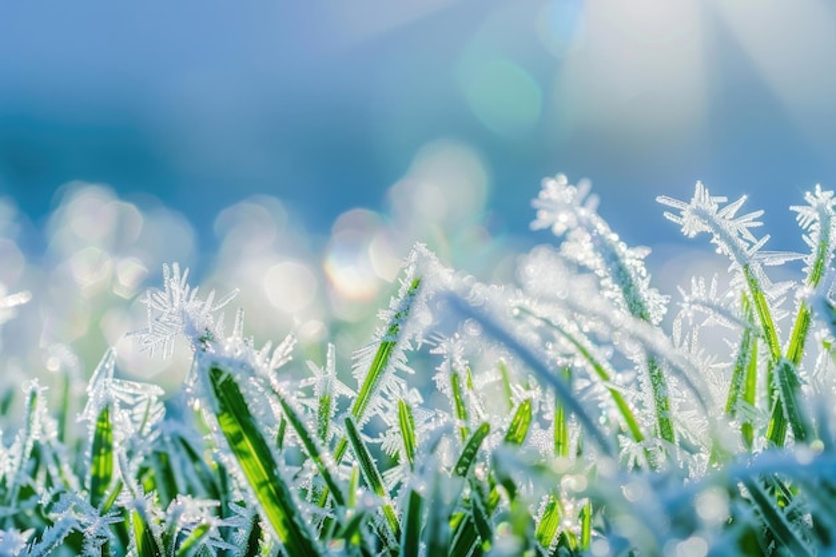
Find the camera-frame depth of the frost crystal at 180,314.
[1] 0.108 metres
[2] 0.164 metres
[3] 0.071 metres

[1]

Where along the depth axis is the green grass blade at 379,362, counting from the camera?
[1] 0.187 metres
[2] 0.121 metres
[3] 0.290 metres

[2]

